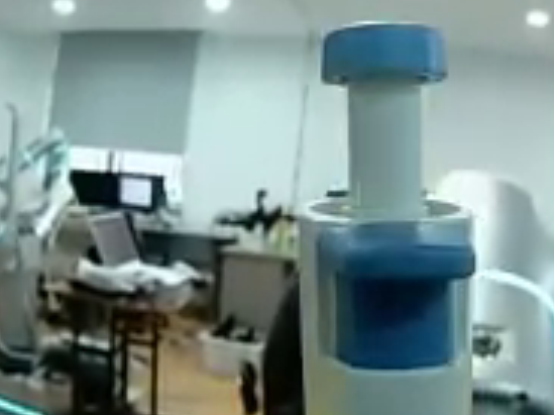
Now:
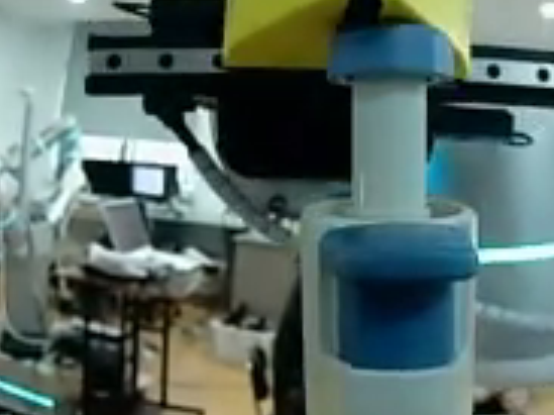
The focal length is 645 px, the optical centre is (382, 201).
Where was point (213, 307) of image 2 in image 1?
[201, 319]
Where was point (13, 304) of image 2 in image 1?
[2, 318]
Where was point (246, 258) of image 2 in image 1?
[234, 271]
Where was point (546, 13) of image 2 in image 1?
[533, 21]
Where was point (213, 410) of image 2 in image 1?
out of view
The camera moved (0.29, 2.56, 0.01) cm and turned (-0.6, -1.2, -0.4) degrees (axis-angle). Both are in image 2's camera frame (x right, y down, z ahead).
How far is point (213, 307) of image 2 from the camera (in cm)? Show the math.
In image 1: (201, 319)
Lens distortion: too large to triangulate
Depth by eye ≈ 506.9 cm
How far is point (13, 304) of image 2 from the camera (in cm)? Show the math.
In image 1: (2, 318)
Lens distortion: too large to triangulate
Depth by eye ≈ 250.7 cm
